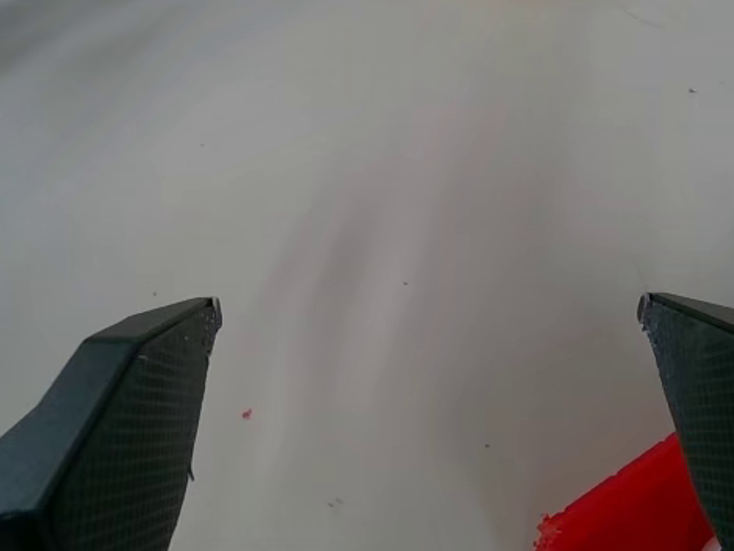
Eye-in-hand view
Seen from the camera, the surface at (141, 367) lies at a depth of 75mm.
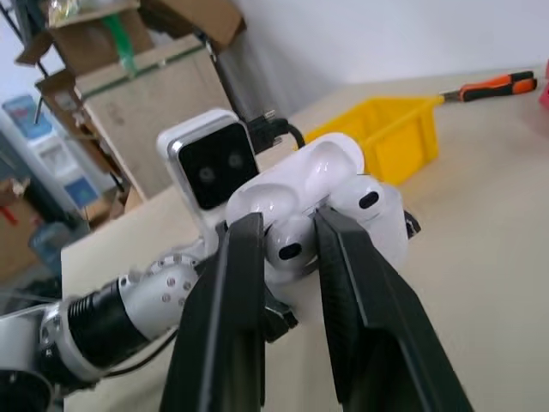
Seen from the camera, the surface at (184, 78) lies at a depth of 946mm.
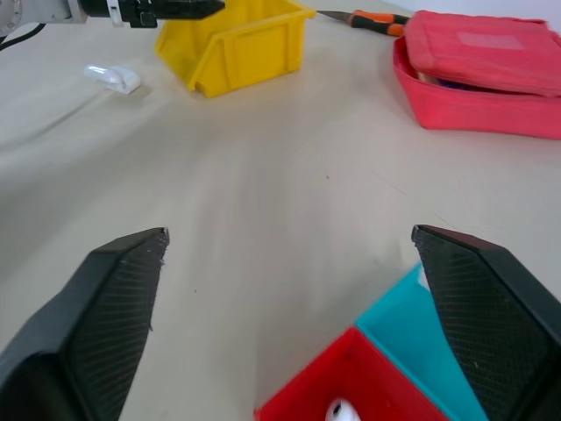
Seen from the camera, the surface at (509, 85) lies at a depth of 358mm.
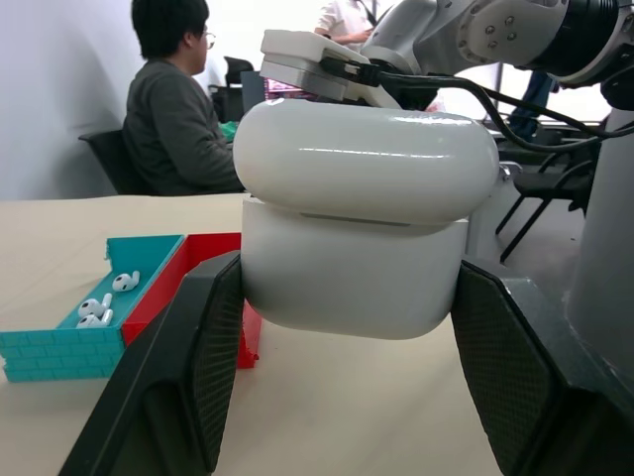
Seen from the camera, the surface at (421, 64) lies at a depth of 268mm.
